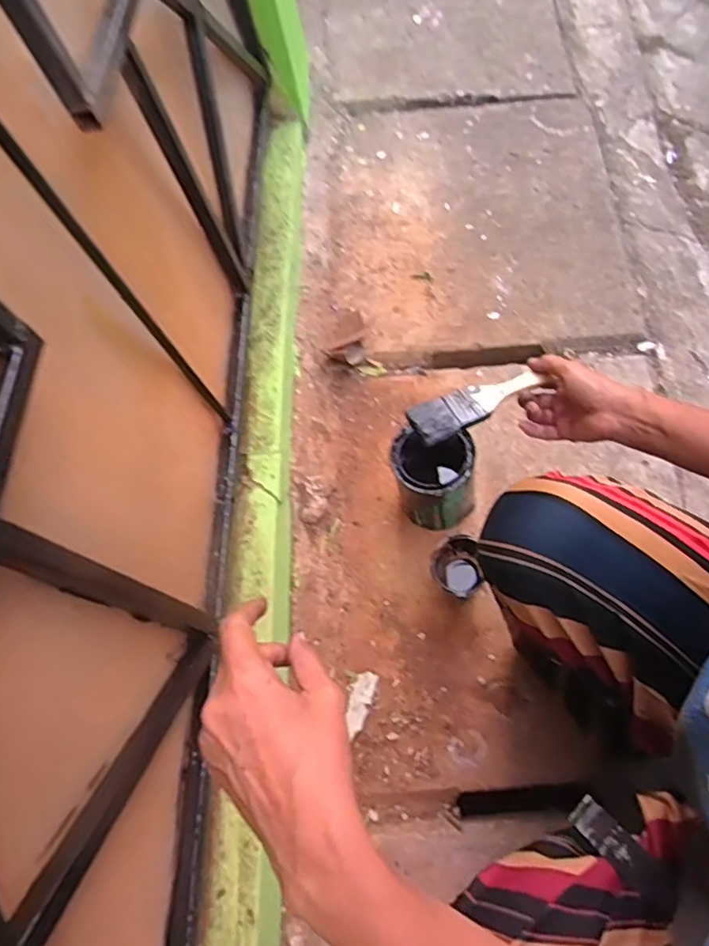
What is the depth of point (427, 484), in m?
0.701
